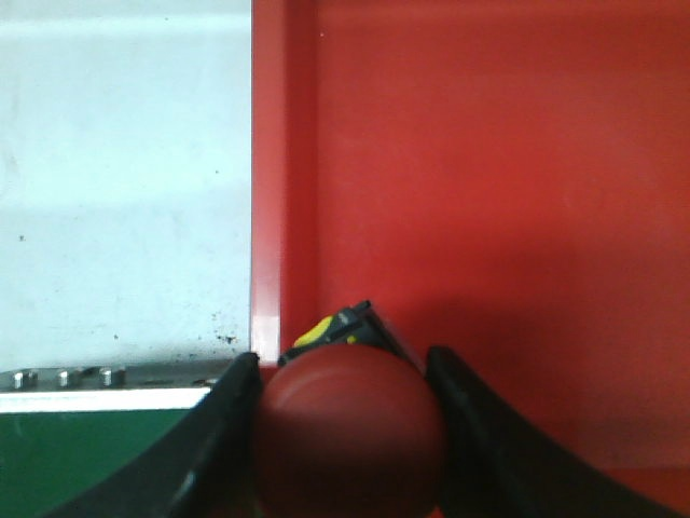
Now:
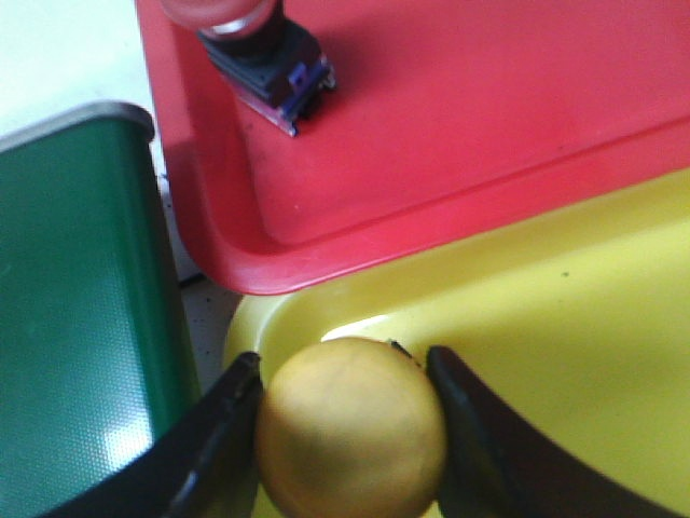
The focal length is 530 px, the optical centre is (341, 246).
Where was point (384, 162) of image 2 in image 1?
hidden
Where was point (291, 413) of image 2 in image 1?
moved
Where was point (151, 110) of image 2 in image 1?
[231, 254]
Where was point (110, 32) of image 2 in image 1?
[203, 145]
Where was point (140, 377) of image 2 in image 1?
out of view
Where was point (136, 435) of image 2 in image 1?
out of view
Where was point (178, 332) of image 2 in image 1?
out of view
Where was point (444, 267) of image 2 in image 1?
out of view
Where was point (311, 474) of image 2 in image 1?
moved
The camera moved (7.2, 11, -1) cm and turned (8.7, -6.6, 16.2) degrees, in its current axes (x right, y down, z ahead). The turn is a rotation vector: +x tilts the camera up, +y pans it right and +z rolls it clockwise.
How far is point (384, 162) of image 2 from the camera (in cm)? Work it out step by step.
In image 1: hidden, so can't triangulate
Depth ≈ 21.1 cm
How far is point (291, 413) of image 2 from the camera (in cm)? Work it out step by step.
In image 1: it moved, so can't triangulate
Depth ≈ 9.7 cm
